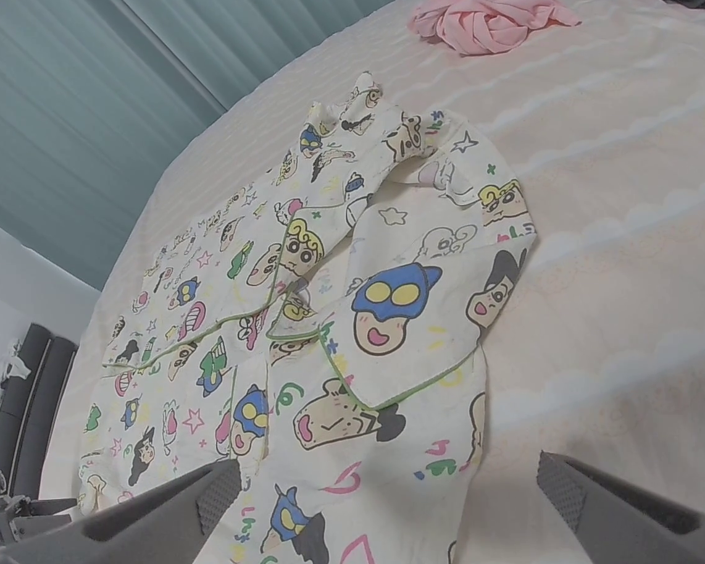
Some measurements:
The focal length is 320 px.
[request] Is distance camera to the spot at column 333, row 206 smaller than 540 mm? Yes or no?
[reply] yes
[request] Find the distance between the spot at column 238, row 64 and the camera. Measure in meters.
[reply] 1.252 m
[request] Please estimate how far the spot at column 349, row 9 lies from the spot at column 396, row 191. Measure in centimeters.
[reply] 139.6 cm
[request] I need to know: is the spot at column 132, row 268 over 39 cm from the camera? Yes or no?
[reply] yes
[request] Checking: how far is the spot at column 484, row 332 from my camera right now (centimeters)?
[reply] 15.5 cm
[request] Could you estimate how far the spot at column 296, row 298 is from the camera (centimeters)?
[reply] 25.3 cm
